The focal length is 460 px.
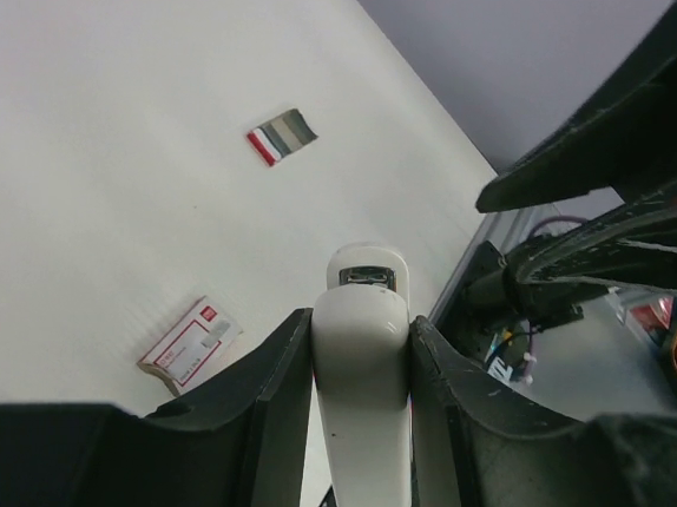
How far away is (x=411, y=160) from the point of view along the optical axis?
0.576 metres

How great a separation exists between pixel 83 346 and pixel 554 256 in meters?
0.288

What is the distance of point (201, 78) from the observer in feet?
1.440

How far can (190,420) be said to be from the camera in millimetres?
66

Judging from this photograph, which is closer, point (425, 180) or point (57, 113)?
point (57, 113)

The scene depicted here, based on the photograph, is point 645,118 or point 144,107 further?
point 144,107

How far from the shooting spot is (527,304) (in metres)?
0.434

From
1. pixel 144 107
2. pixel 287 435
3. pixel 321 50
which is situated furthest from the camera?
pixel 321 50

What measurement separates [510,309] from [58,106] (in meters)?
0.440

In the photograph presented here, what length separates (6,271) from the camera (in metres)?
0.295

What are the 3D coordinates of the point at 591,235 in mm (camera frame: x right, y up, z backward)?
(90, 7, -160)

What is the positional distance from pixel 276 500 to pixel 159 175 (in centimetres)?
34.0

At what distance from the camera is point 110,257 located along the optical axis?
33.3 centimetres

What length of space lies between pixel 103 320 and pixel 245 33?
1.102 ft

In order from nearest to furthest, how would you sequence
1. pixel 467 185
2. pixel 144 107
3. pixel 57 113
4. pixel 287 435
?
pixel 287 435 → pixel 57 113 → pixel 144 107 → pixel 467 185

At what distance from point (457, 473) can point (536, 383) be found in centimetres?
55.1

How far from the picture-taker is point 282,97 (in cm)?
49.0

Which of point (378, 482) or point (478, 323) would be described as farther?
point (478, 323)

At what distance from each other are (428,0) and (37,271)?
595mm

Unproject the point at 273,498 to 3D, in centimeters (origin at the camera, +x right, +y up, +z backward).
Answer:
(-1.2, -4.5, -8.4)

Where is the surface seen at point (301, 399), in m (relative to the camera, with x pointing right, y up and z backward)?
(-0.010, -0.038, -0.119)

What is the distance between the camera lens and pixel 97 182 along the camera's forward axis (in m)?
0.349

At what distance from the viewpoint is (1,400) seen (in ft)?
0.885
